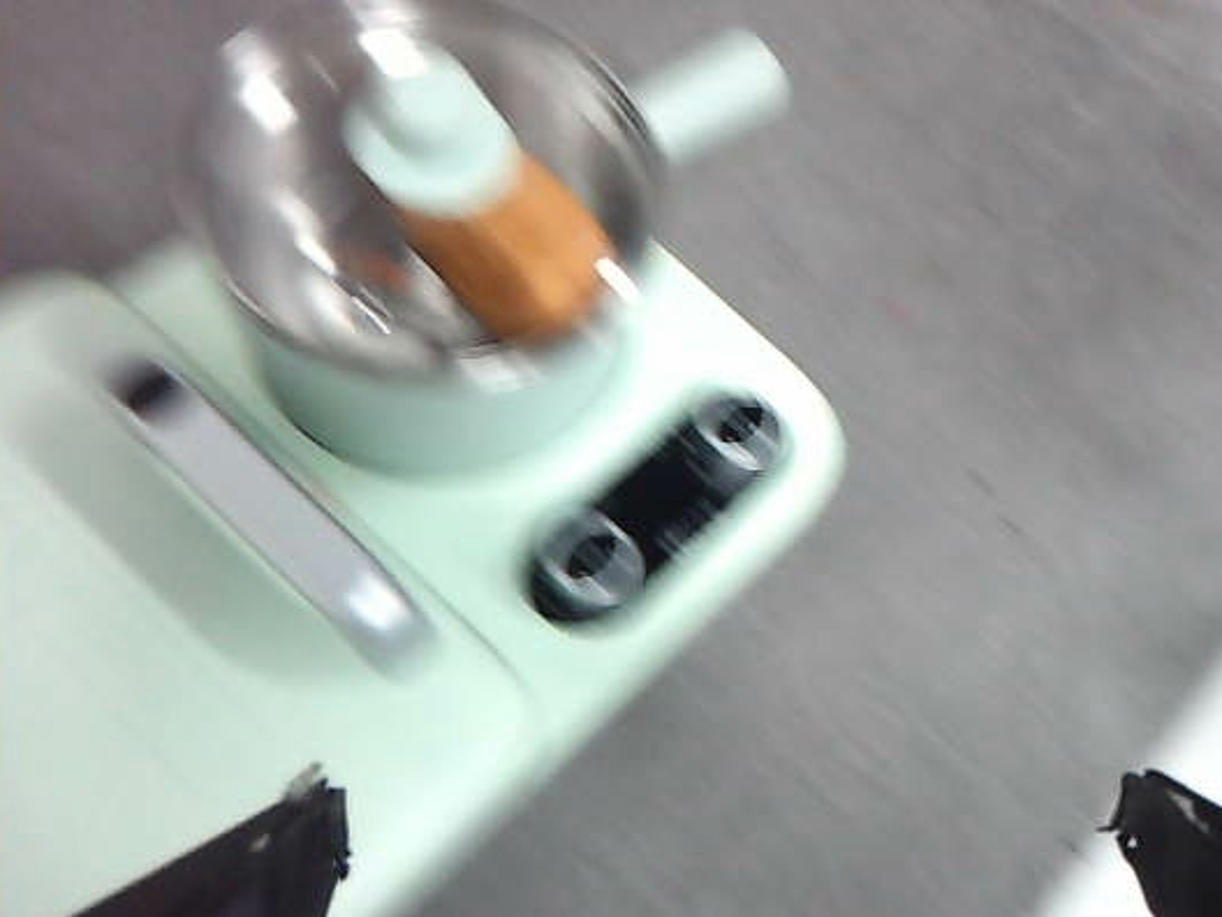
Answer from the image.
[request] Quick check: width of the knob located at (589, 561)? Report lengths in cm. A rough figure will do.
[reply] 4 centimetres
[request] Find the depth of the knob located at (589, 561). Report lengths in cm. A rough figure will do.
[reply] 40 centimetres
